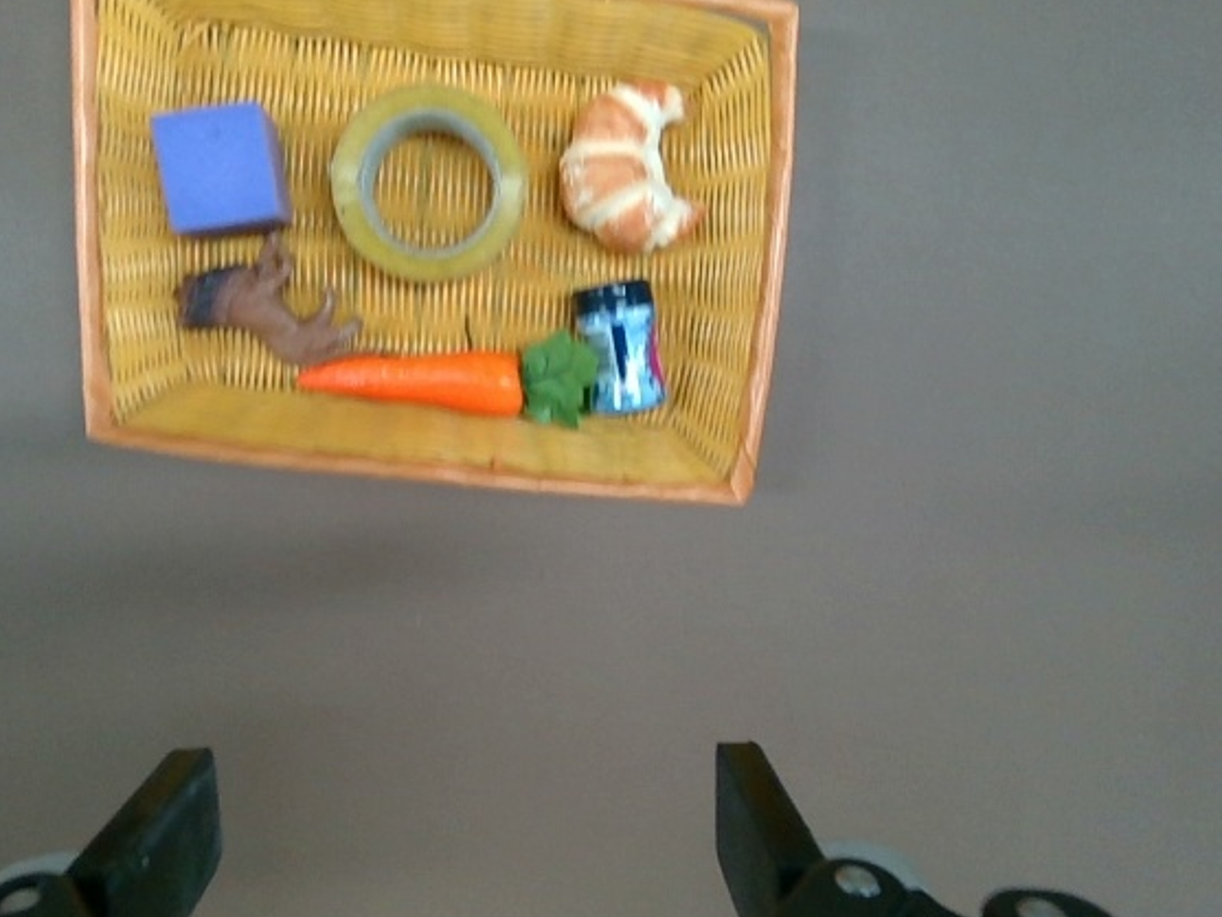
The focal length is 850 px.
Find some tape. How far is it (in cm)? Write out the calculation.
Position in the image: (411, 110)
Edges: (428, 86), (428, 281)
Apparent size = 281 - 86 = 195 px
True size ≈ 10.9 cm
Depth = focal length × true size / apparent size = 850 × 10.9 / 195 = 47.5 cm
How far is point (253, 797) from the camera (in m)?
0.586
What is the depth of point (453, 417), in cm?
54.3
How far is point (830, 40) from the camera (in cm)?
53.1
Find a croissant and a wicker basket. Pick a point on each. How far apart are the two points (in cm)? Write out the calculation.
Croissant: pixel (619, 198), depth ≈ 49.5 cm
Wicker basket: pixel (191, 16), depth ≈ 49.4 cm
Difference in the image plane ≈ 27.3 cm
Depth difference = 49.5 - 49.4 = 0.1 cm
Straight-line distance = √(difference in the image plane² + depth difference²) = √(27.3² + 0.1²) = 27.3 cm
